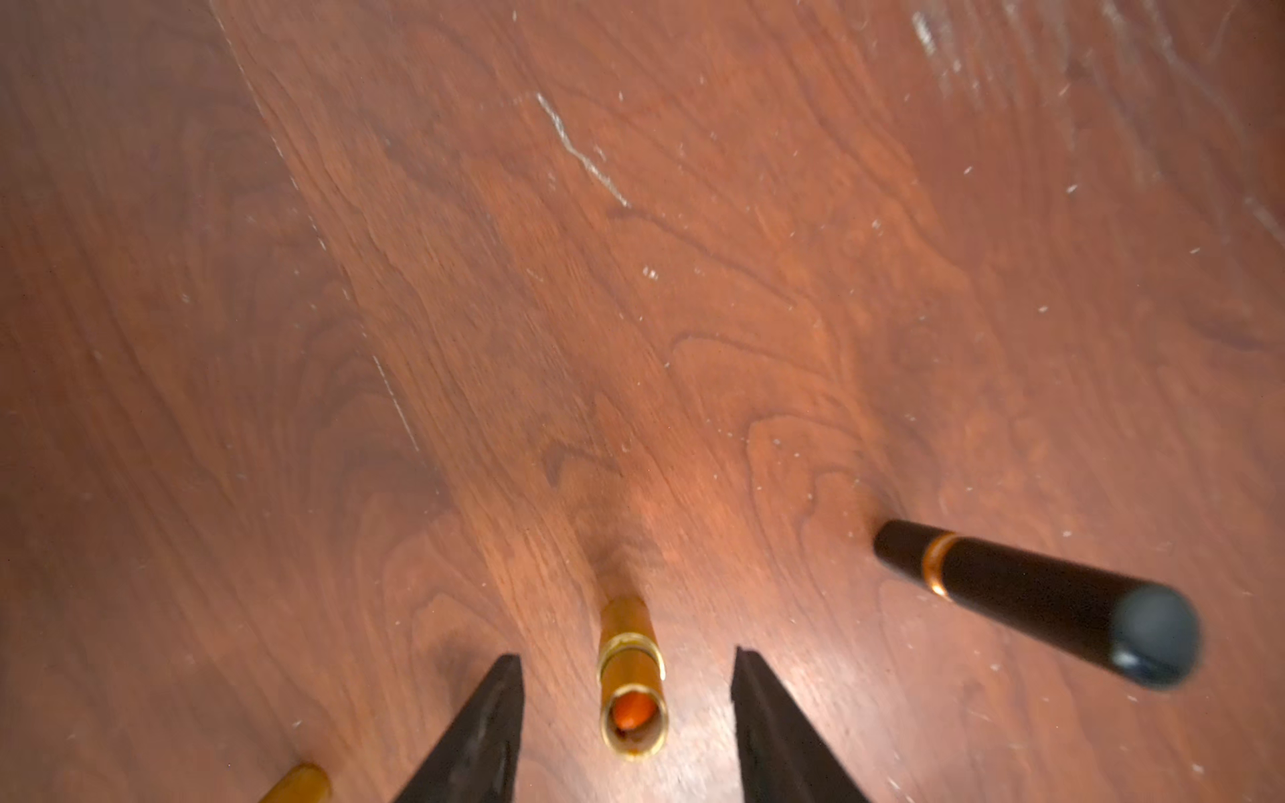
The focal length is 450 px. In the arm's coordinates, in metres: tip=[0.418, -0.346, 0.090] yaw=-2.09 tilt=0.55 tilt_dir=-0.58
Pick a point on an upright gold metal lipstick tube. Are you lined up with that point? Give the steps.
Upright gold metal lipstick tube: at (630, 684)
Where the gripper would land: (626, 576)
Gap right in the image ≈ -0.001 m
Gap up in the image ≈ -0.011 m
Image right, in the arm's axes = (cos(yaw), sin(yaw)) = (cos(-2.09), sin(-2.09)) = (-0.496, -0.868)
Image up, in the arm's axes = (-sin(yaw), cos(yaw)) = (0.868, -0.496)
Move = gap right × image right + gap up × image up = -0.001 × (-0.496, -0.868) + (-0.011) × (0.868, -0.496) = (-0.009, 0.006) m
New position = tip + move = (0.418, -0.346) + (-0.009, 0.006) = (0.409, -0.340) m
Distance to move = √((-0.009)² + 0.006²) = 0.011 m
Lined up (within 0.02 m)? 0.011 < 0.02, so yes
